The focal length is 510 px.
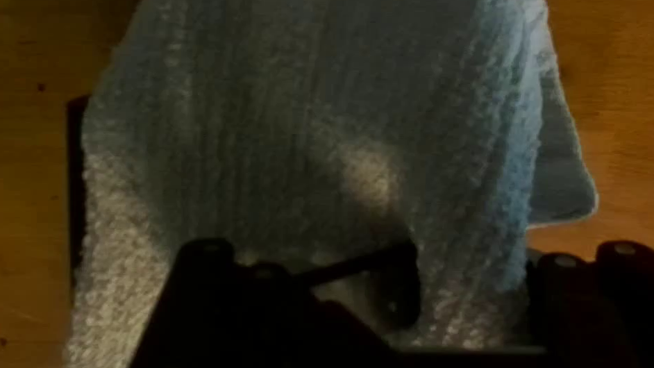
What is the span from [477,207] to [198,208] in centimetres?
7.5

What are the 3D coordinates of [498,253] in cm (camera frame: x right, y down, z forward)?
(4.2, 1.7, 12.8)

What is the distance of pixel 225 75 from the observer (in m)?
0.140

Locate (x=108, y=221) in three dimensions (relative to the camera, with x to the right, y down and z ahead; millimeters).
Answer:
(-59, 10, 138)

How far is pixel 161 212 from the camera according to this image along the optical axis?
0.455ft

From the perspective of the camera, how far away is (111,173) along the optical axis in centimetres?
13.6

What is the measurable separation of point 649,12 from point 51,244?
362 millimetres

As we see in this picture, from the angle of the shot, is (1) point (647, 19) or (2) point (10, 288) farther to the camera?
(2) point (10, 288)

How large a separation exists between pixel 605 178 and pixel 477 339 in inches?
8.56

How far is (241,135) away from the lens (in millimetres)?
144

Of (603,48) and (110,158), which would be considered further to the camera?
(603,48)

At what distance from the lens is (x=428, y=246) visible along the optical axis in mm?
131

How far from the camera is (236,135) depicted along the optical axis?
0.471 ft

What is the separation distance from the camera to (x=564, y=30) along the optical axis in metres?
0.269

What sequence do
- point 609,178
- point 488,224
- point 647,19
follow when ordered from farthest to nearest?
point 609,178 > point 647,19 > point 488,224

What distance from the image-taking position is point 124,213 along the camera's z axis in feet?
0.452

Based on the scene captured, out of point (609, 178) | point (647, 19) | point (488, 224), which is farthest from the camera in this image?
point (609, 178)

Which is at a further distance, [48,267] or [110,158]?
[48,267]

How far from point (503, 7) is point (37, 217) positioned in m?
0.286

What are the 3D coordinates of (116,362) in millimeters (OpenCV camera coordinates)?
(-58, 49, 142)

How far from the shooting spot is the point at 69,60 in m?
0.273

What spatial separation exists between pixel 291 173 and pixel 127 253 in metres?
0.050
